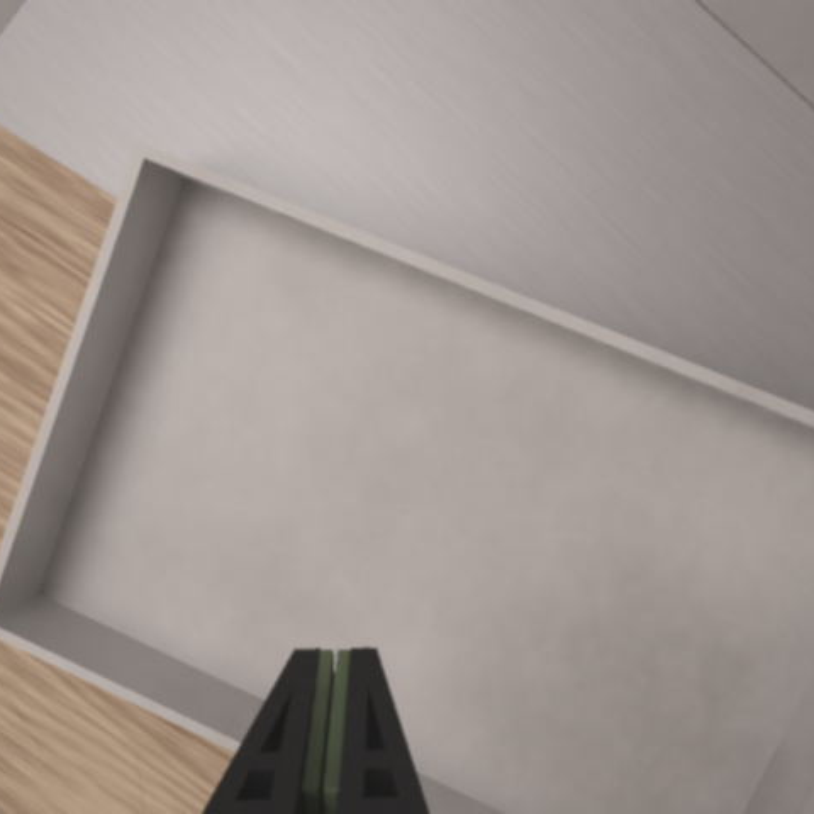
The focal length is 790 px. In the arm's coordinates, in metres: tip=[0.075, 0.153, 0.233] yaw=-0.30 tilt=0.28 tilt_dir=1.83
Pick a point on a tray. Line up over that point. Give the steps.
Tray: at (457, 519)
Spot straight below the gripper: (428, 498)
Gap right in the image ~ 0.010 m
Gap up in the image ~ -0.007 m
Image right, in the arm's axes = (cos(yaw), sin(yaw)) = (cos(-0.30), sin(-0.30)) = (0.955, -0.296)
Image up, in the arm's axes = (-sin(yaw), cos(yaw)) = (0.296, 0.955)
Move = gap right * image right + gap up * image up = 0.010 * (0.955, -0.296) + (-0.007) * (0.296, 0.955) = (0.007, -0.010) m
New position = tip + move = (0.075, 0.153) + (0.007, -0.010) = (0.082, 0.143) m
Length of the move = sqrt(0.007**2 + (-0.010)**2) = 0.012 m
Lined up to begin with (within 0.02 m)? 0.012 < 0.02, so yes
